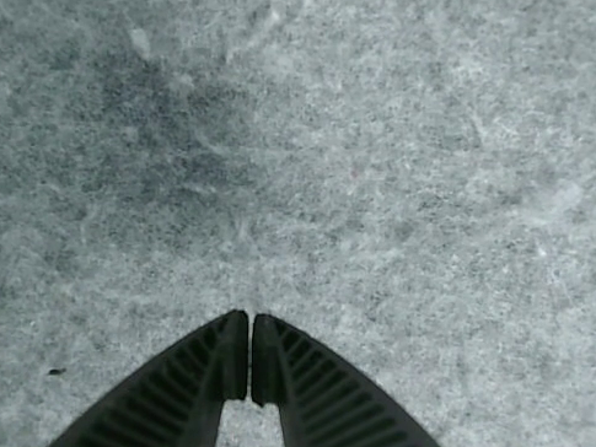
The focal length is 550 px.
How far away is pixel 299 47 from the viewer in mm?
156

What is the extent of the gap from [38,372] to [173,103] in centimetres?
8.8

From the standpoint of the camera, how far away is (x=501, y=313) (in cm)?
15.8

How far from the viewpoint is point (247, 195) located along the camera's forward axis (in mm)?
159

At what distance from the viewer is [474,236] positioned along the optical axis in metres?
0.157

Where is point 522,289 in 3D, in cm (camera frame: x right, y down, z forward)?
(6.4, 1.9, 15.7)

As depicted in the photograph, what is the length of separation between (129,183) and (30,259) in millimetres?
37

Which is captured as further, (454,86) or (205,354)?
(454,86)

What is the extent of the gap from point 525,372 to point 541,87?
0.081m

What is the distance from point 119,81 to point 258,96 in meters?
0.039

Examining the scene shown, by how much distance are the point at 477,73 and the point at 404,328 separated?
7.5 centimetres

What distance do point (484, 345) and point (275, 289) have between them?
0.063 metres

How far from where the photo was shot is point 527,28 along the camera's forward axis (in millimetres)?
153

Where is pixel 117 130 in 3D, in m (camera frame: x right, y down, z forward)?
(-0.051, -0.026, 0.160)

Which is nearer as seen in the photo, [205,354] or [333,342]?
[205,354]

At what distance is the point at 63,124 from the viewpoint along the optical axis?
16.1 centimetres

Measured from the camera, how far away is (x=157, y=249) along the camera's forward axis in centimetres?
16.1

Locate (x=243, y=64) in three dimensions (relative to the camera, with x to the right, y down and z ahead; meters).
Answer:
(-0.015, -0.045, 0.157)

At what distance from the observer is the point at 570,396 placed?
0.159 m

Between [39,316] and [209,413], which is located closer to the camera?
[209,413]

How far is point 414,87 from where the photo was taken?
155 millimetres
